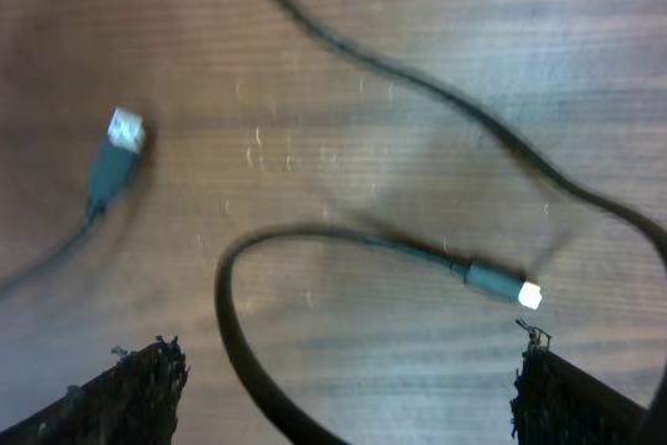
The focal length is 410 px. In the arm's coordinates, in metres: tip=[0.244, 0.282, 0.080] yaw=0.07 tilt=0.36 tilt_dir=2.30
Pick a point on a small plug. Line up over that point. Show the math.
Small plug: pixel (498, 285)
Where the gripper would land: (402, 267)
Gap right in the picture ≈ 0.041 m
Gap up in the picture ≈ -0.004 m
Picture right, in the arm's axes = (cos(yaw), sin(yaw)) = (cos(0.07), sin(0.07)) = (0.998, 0.070)
Picture up, in the arm's axes = (-sin(yaw), cos(yaw)) = (-0.070, 0.998)
Move = gap right * picture right + gap up * picture up = 0.041 * (0.998, 0.070) + (-0.004) * (-0.070, 0.998) = (0.041, -0.001) m
New position = tip + move = (0.244, 0.282) + (0.041, -0.001) = (0.285, 0.281) m
Distance to move = sqrt(0.041^2 + (-0.001)^2) = 0.041 m
Lined up before the move (within 0.02 m)? 0.041 >= 0.02, so no
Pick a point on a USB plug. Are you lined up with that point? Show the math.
USB plug: pixel (115, 152)
Where the gripper would land: (402, 267)
Gap right in the picture ≈ -0.144 m
Gap up in the picture ≈ 0.051 m
Picture right, in the arm's axes = (cos(yaw), sin(yaw)) = (cos(0.07), sin(0.07)) = (0.998, 0.070)
Picture up, in the arm's axes = (-sin(yaw), cos(yaw)) = (-0.070, 0.998)
Move = gap right * picture right + gap up * picture up = -0.144 * (0.998, 0.070) + 0.051 * (-0.070, 0.998) = (-0.147, 0.041) m
New position = tip + move = (0.244, 0.282) + (-0.147, 0.041) = (0.097, 0.323) m
Distance to move = sqrt((-0.147)^2 + 0.041^2) = 0.153 m
Lined up (within 0.02 m)? 0.153 >= 0.02, so no
